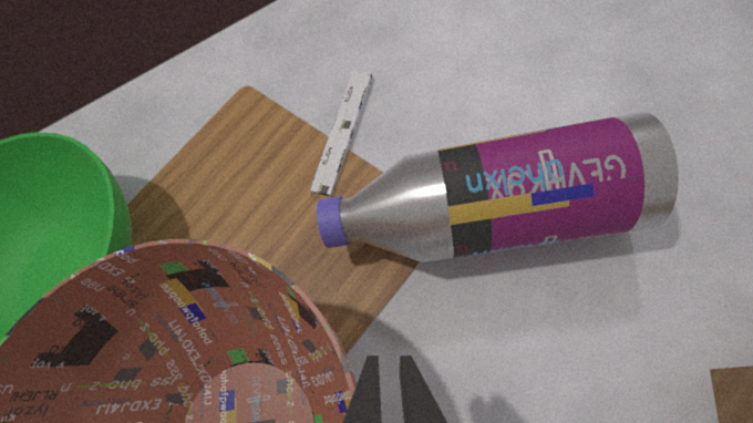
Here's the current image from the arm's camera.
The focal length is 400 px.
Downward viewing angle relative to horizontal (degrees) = 64
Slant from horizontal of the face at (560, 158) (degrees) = 1
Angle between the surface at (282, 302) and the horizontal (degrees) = 65
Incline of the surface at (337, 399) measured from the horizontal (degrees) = 58
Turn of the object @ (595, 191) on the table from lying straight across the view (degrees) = 6
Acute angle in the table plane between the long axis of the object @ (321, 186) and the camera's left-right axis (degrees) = 74
